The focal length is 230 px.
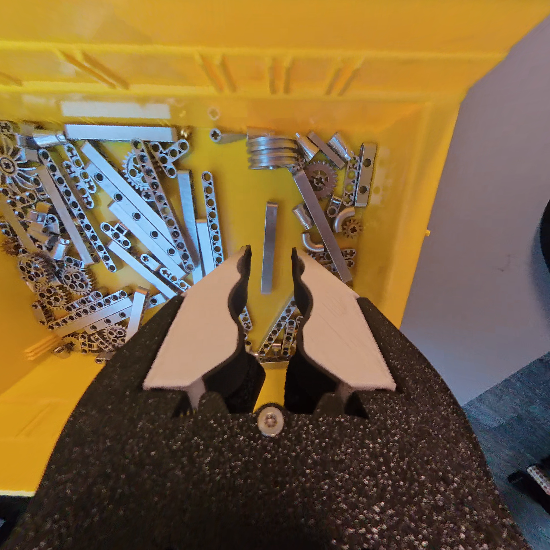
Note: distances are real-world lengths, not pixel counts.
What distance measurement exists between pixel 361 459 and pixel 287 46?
11.3cm

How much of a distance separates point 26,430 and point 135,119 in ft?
0.700

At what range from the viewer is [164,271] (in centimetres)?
18.0

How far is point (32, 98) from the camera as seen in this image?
0.112m

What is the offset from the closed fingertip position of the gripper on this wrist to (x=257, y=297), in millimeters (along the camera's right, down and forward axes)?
(-15, 32, 35)

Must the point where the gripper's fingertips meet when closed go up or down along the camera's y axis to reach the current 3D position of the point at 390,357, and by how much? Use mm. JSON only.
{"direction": "down", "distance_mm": 40}

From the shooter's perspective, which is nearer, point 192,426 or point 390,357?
point 192,426

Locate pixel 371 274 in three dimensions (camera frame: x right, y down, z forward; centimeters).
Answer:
(6.3, 0.0, 15.0)

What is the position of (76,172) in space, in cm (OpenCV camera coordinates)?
(-13.3, -6.8, 15.4)

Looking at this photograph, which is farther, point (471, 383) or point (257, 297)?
point (471, 383)

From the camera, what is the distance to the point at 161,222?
16.0 cm

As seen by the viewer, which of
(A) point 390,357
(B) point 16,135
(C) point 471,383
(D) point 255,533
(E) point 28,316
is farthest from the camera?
(C) point 471,383

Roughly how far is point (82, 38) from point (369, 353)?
0.133 metres

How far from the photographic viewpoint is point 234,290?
0.099m

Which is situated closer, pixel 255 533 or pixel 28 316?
pixel 255 533

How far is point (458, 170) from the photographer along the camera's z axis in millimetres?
154

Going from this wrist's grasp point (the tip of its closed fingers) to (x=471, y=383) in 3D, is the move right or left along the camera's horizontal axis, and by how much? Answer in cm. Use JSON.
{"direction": "right", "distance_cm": 18.8}

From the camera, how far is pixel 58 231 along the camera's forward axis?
166 millimetres

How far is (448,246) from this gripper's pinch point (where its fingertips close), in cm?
13.1

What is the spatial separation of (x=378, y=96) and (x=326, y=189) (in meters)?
0.060

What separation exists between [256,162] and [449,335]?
0.696ft

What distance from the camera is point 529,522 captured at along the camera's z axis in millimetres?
1434

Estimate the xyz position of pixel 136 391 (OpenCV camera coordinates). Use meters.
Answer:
(-0.037, 0.031, 0.062)

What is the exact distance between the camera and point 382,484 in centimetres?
4.3

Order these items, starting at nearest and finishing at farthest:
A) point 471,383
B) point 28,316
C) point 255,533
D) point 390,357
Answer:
point 255,533 < point 390,357 < point 28,316 < point 471,383

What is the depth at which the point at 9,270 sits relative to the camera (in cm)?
17.4

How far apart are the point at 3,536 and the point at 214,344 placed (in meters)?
2.608
